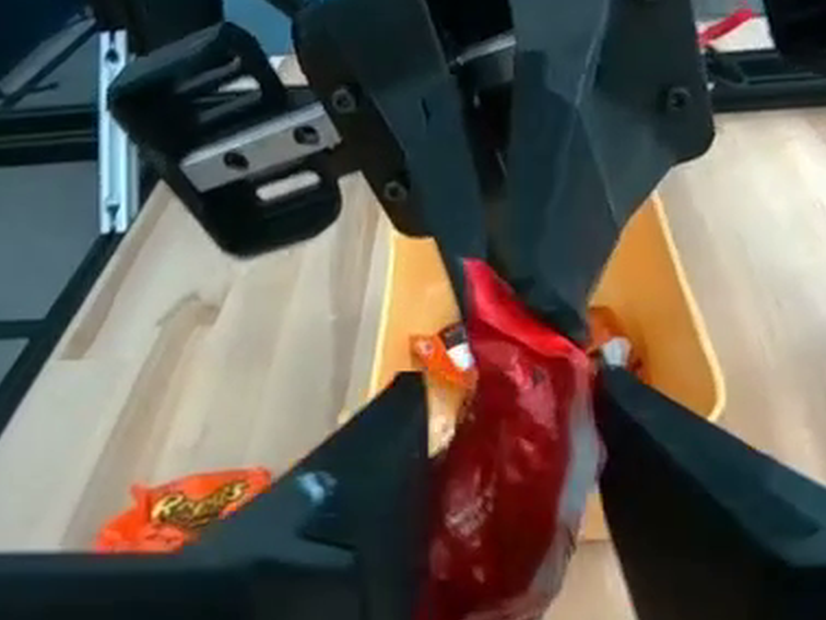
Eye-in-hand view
### Which way is the yellow basket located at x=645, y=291, left or right of the gripper jaws?
right

### How far is the yellow basket from where the picture was taken?
14.0 inches

